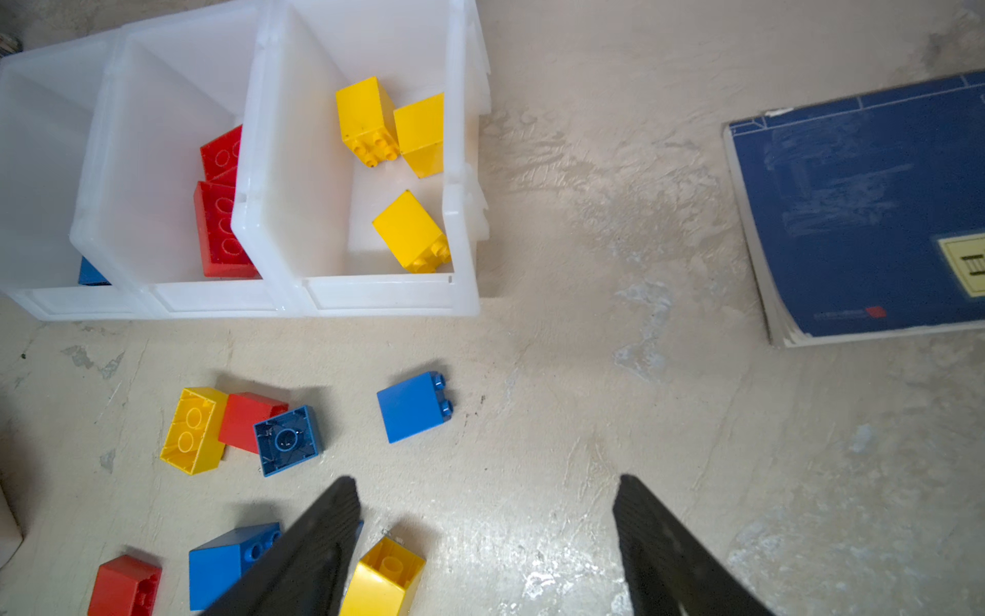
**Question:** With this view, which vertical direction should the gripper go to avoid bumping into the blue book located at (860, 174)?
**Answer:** Down.

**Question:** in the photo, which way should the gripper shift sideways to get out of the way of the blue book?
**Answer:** Left.

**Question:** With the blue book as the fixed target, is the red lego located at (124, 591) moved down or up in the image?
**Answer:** Up.

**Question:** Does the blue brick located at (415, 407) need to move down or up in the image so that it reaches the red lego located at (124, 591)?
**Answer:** Down.

